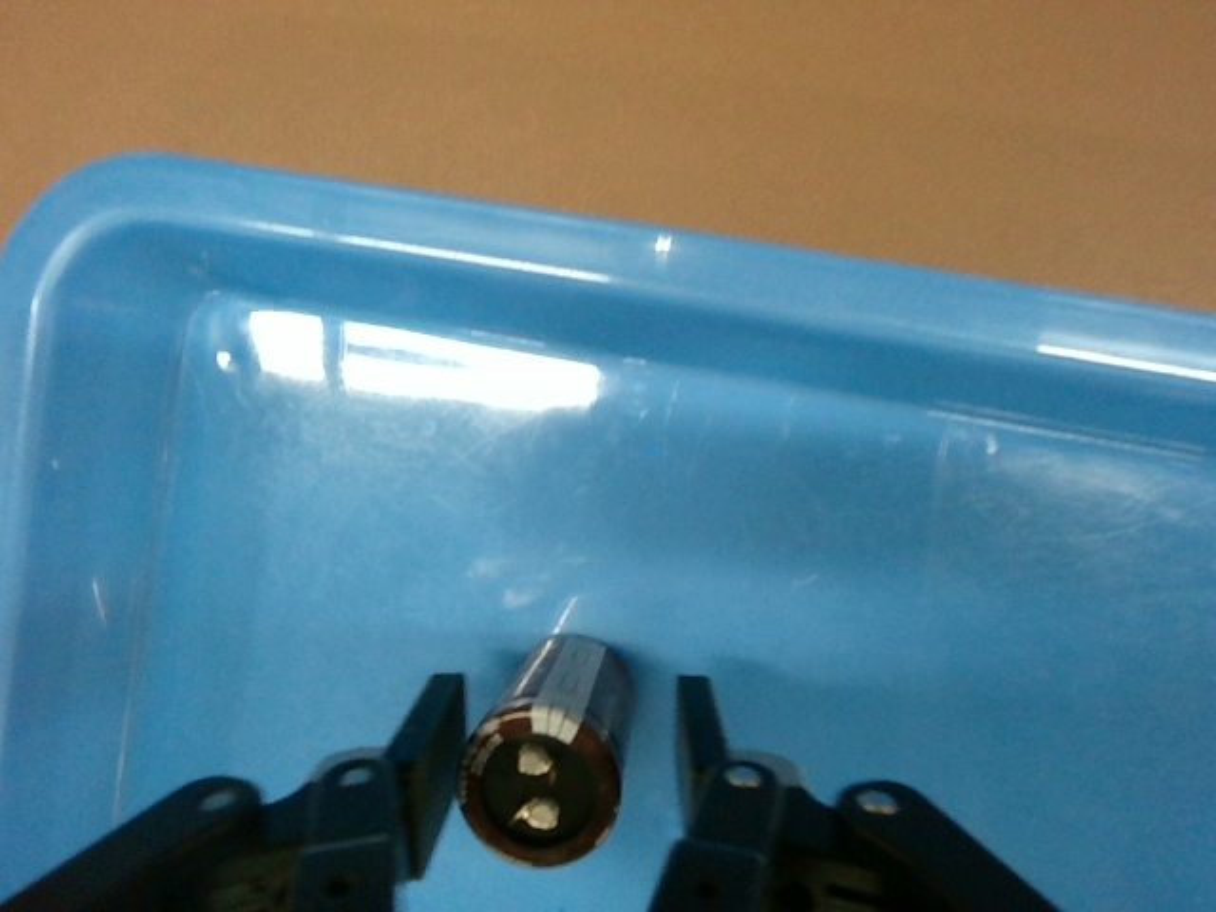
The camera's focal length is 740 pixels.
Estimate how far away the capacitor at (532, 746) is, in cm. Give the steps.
Physical size ~ 2.7 cm
Edges: (471, 738), (620, 759)
Size in pixels = sqrt((620 - 471)**2 + (759 - 738)**2) = 150 px
Depth = focal length * physical size / size in pixels = 740 * 2.7 / 150 = 13.3 cm
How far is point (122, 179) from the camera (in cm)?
15.2
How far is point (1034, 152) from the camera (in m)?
0.165
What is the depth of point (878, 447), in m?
0.171
